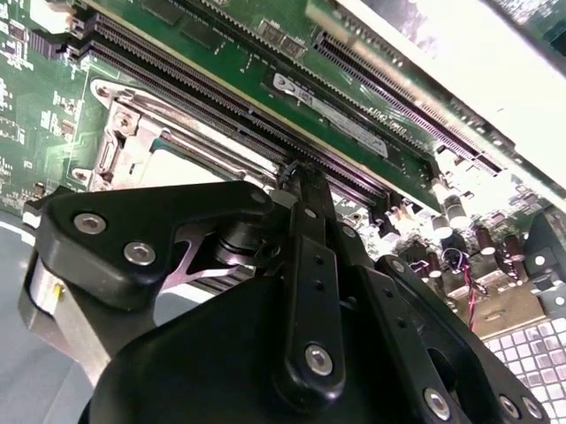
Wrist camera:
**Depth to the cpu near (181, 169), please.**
15.8 centimetres

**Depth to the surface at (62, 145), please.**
16.6 centimetres

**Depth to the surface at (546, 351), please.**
15.4 centimetres

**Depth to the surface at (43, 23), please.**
10.6 centimetres

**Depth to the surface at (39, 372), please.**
17.8 centimetres

